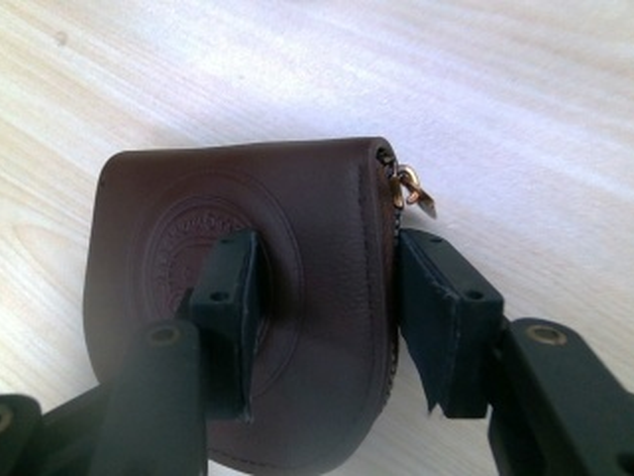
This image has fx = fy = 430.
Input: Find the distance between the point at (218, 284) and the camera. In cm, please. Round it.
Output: 8 cm.
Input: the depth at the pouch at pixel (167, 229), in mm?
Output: 132 mm.
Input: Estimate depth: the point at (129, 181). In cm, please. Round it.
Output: 14 cm.
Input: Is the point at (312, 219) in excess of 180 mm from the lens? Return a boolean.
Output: False
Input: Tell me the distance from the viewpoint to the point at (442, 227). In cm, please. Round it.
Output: 14 cm.
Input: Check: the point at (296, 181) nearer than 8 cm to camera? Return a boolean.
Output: False
